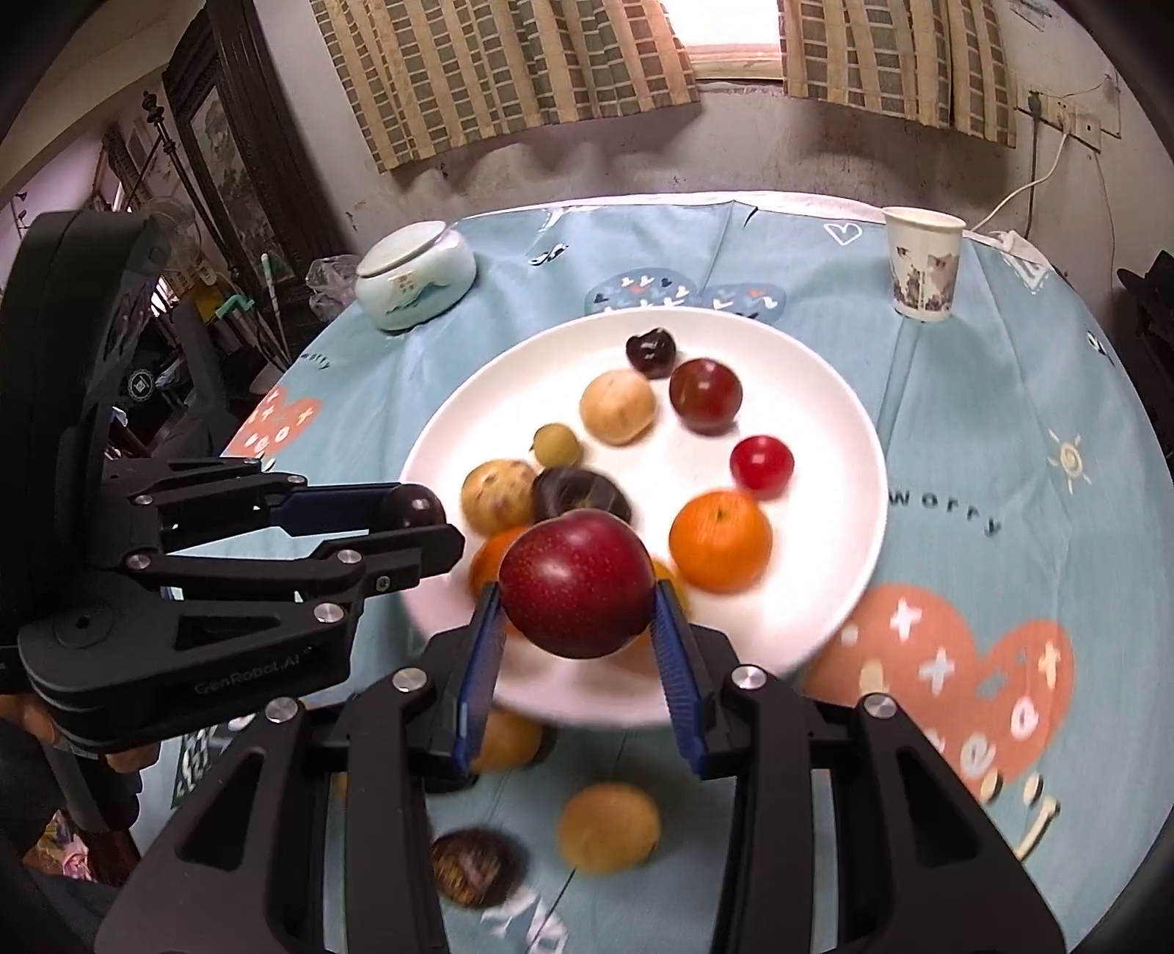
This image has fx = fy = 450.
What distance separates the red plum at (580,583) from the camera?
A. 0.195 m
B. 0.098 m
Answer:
B.
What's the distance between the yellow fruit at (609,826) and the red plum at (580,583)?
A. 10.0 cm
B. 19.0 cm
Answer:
A.
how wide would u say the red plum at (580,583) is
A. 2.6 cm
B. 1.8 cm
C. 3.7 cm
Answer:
C.
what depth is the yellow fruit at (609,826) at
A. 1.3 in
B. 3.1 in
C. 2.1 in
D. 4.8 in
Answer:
D.
